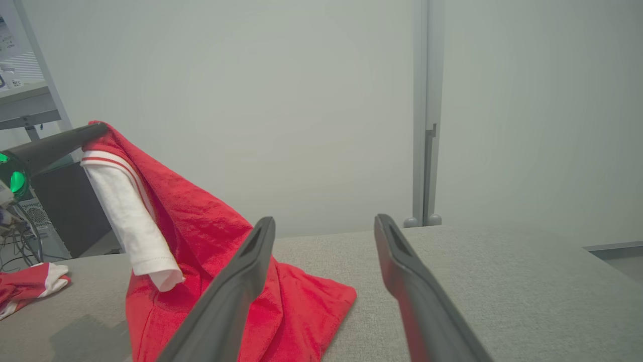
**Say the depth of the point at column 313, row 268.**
The point at column 313, row 268 sits about 13.7 inches away.

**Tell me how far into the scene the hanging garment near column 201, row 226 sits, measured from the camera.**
10.8 inches from the camera.

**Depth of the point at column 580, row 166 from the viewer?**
Somewhere near 24.7 inches.

